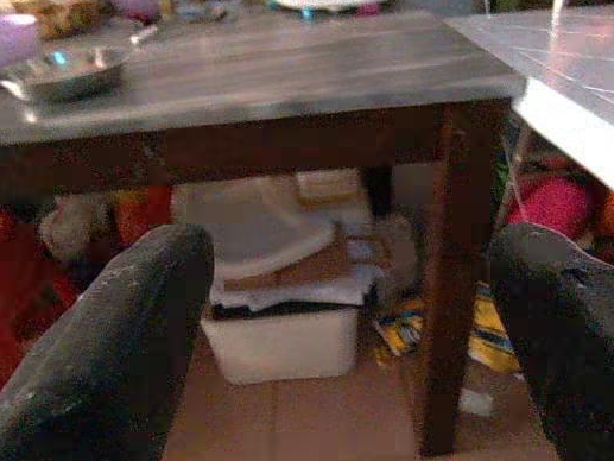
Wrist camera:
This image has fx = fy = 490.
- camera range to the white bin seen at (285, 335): 36 inches
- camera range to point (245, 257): 37 inches
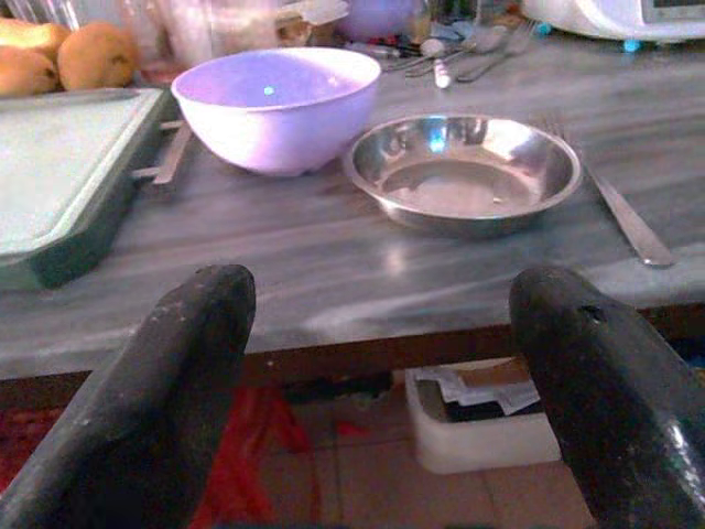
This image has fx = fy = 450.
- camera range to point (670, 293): 9 inches
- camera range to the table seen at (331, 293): 9 inches
